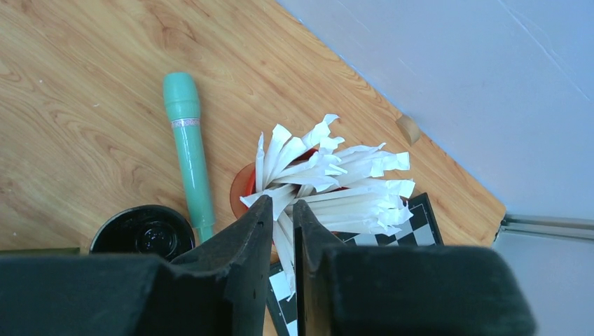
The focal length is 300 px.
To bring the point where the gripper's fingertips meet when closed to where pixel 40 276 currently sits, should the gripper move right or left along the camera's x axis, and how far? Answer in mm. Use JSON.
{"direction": "left", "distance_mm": 22}

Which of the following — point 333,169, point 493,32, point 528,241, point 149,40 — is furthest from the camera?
point 528,241

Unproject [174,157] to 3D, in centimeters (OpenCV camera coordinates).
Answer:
(-16.2, -1.2, 40.8)

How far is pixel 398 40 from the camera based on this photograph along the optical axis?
414 millimetres

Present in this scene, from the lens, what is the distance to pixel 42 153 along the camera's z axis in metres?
0.36

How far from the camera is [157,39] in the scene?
414 mm

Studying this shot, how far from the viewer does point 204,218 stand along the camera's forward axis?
1.267 feet

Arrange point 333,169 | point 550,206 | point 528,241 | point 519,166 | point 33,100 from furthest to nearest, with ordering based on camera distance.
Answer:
point 528,241, point 550,206, point 519,166, point 33,100, point 333,169

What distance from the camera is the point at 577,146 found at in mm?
396

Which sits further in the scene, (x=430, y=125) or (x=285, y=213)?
(x=430, y=125)

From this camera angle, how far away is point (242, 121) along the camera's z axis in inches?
17.44

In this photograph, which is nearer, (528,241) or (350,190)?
(350,190)

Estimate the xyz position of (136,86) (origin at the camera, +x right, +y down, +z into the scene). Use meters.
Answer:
(-0.210, -0.107, 0.400)

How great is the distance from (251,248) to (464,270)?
68 mm

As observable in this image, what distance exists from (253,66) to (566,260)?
2.031 feet

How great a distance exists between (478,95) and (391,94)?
0.445 feet

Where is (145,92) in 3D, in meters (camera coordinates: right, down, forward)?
(-0.200, -0.099, 0.403)

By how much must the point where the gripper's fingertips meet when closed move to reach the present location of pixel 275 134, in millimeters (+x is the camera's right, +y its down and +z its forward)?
(-8, -42, 84)

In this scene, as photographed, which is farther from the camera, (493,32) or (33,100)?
(33,100)

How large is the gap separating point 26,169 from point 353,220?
38.2cm

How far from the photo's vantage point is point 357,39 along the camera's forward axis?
0.45 metres

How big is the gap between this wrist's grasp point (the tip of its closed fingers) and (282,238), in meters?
0.13

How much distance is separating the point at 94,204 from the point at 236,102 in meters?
0.23

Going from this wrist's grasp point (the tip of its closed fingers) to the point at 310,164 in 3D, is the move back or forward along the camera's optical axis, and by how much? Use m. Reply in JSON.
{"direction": "forward", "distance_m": 0.088}

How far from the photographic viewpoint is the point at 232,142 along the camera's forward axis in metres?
0.44

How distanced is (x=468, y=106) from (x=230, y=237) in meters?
0.46

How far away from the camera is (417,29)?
0.39 meters
